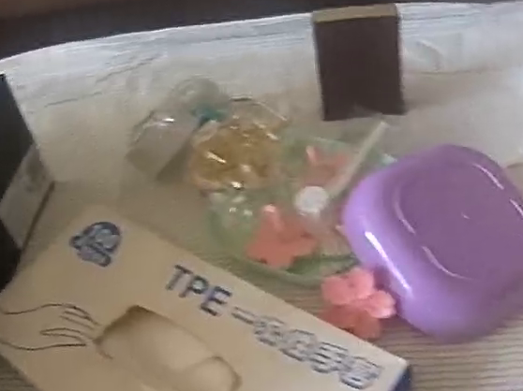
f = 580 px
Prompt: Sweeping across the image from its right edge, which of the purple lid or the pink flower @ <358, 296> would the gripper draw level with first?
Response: the purple lid

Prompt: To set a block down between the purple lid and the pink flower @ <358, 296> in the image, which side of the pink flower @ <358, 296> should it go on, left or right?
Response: right

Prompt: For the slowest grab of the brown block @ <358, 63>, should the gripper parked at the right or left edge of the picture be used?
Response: left

